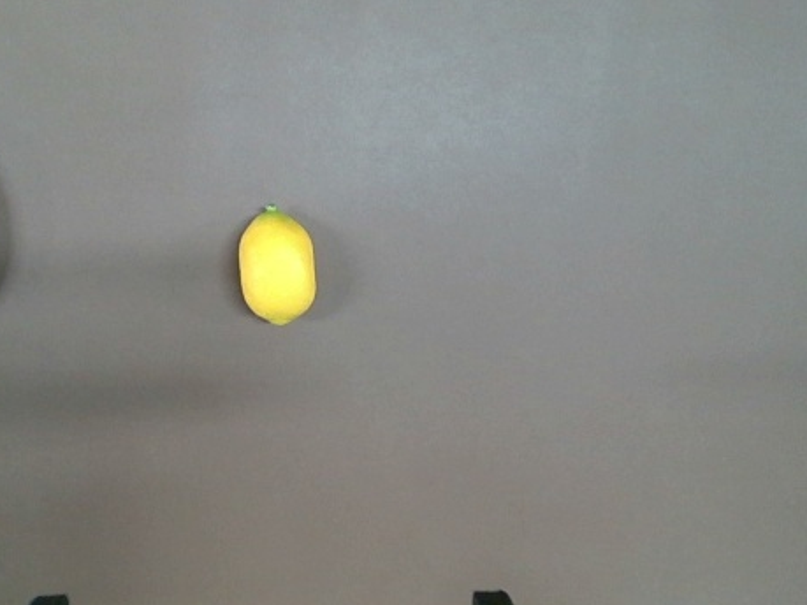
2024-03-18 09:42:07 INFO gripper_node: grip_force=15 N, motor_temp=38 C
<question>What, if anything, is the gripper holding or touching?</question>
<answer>Nothing visible.</answer>
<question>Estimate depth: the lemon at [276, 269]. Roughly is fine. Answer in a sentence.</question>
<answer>The lemon at [276, 269] sits 512 mm from the camera.</answer>
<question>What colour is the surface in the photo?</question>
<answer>The surface is grey.</answer>
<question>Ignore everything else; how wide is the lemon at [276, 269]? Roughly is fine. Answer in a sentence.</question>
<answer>For the lemon at [276, 269], the width is 60 mm.</answer>
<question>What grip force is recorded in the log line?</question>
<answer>15 N</answer>
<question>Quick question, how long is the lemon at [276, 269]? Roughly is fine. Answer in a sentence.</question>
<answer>Taking its longest dimension, the lemon at [276, 269] measures about 92 mm.</answer>
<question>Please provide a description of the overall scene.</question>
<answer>The photo shows a plain surface with a single lemon resting on it, left of centre. Two dark tips, apparently belonging to the gripper, are visible at the bottom edge. Soft shadows fall across the left side, and a dark shape is partly visible at the left edge.</answer>
